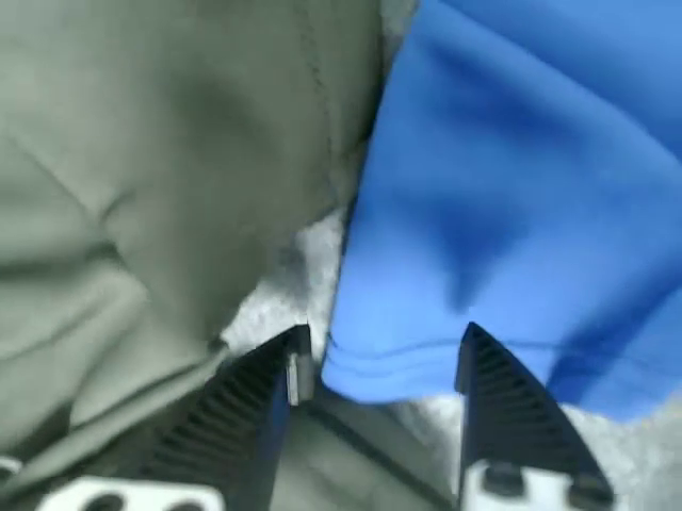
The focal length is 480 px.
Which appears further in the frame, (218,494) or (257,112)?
(257,112)

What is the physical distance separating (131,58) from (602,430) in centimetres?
19.4

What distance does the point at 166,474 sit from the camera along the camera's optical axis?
80 mm

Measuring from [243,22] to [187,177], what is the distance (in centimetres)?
3.4

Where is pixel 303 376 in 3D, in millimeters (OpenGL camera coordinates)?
(-7, -32, -123)

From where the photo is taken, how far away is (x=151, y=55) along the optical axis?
0.09 m

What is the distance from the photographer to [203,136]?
104mm

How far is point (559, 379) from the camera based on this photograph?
16.3 centimetres

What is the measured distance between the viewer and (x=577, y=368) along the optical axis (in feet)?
0.53

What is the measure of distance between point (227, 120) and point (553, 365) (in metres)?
0.13

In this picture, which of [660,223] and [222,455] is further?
[660,223]

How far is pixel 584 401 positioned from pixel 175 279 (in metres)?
0.14

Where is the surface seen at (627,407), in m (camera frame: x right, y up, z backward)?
(0.100, -0.053, -0.164)

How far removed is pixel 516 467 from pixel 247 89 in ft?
0.29

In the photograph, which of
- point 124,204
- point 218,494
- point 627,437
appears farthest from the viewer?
point 627,437

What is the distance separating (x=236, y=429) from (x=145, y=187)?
5.4 cm

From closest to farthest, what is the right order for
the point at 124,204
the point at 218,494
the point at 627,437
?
the point at 218,494 → the point at 124,204 → the point at 627,437

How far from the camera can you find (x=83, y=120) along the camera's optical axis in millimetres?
96

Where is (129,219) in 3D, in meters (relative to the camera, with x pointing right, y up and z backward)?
(-0.045, 0.007, -0.108)

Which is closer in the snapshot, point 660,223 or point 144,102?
point 144,102

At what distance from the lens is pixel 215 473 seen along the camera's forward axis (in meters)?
0.08

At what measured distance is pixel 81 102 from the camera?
95 mm

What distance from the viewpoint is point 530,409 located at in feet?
0.30
